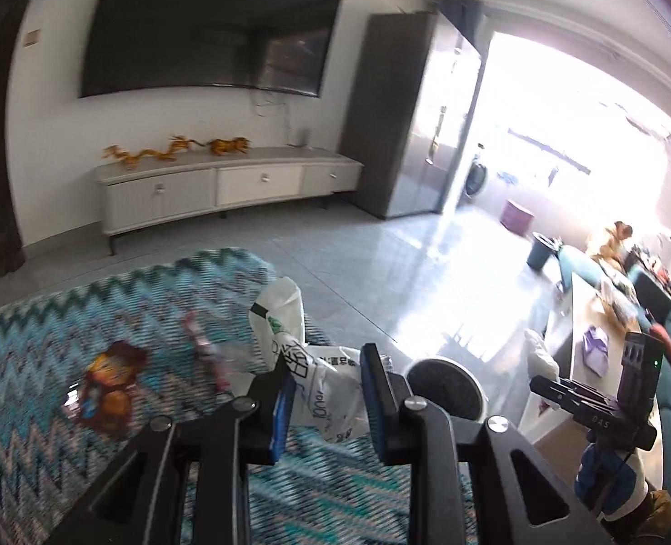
**Question:** Give a pixel on a grey fridge, and its distance along the optical axis in feet.
**Answer:** (407, 108), 5.6 ft

**Question:** Give the pixel coordinates of a white TV cabinet.
**Answer:** (225, 186)

**Question:** Which object lies further away from the lens, the brown snack packet or the spot at pixel (156, 168)?
**Answer:** spot at pixel (156, 168)

**Question:** Depth estimate for the spot at pixel (424, 340), please. (in feet) Digits only.
**Answer:** 3.7

**Question:** What's the range from the camera to the spot at pixel (224, 223), in feet? Digits only.
**Answer:** 5.2

